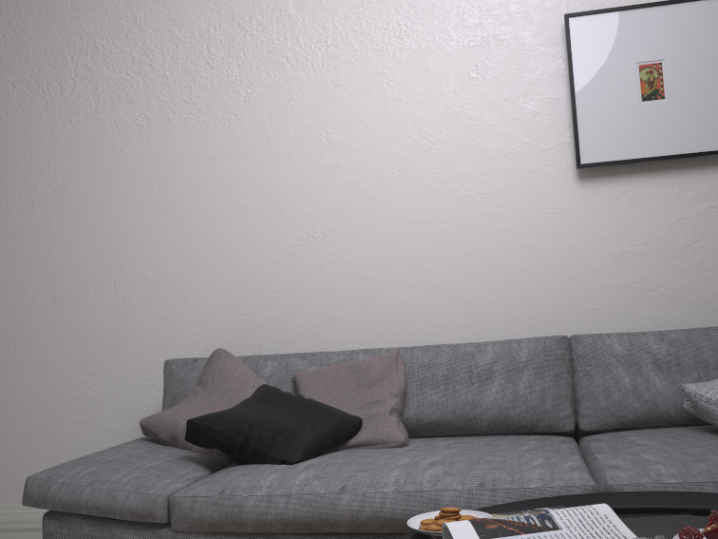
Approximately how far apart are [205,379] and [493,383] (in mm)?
989

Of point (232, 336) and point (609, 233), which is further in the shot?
point (232, 336)

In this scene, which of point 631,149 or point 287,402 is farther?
point 631,149

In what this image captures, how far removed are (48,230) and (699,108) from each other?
2.61 metres

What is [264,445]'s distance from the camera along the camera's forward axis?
242cm

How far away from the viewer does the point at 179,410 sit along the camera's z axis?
281cm

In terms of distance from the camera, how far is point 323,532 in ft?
6.97

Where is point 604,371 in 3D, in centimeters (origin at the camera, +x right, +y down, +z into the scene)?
(81, 34, 278)

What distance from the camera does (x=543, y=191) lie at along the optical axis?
10.4ft

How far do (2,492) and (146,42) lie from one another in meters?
1.99

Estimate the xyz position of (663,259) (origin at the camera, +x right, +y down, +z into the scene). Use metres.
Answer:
(1.12, -0.04, 3.09)

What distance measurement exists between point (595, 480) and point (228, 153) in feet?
6.40

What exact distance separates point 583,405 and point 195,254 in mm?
1632

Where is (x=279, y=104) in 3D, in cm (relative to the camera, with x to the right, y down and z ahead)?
(-32, -66, 339)

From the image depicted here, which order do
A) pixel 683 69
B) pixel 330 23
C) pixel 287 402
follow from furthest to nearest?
pixel 330 23
pixel 683 69
pixel 287 402

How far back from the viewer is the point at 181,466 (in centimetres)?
248

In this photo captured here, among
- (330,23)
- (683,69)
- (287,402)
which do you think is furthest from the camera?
(330,23)

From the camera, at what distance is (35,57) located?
3591mm

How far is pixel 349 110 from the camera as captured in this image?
3333 mm

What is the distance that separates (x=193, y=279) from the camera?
135 inches

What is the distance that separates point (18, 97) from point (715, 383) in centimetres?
295

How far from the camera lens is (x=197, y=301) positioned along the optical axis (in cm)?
341
